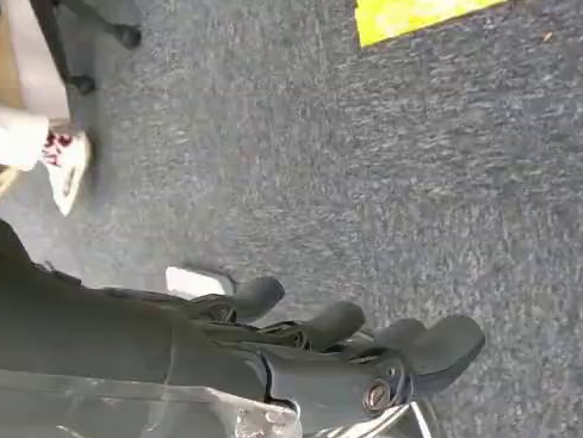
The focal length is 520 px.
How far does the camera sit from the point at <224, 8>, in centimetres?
104.3 centimetres

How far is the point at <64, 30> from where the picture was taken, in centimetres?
171.7 centimetres

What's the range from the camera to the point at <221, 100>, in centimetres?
111.6 centimetres

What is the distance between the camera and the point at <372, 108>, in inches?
31.6 inches

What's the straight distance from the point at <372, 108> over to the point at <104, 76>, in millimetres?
1040 millimetres

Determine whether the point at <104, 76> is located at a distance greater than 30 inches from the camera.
yes

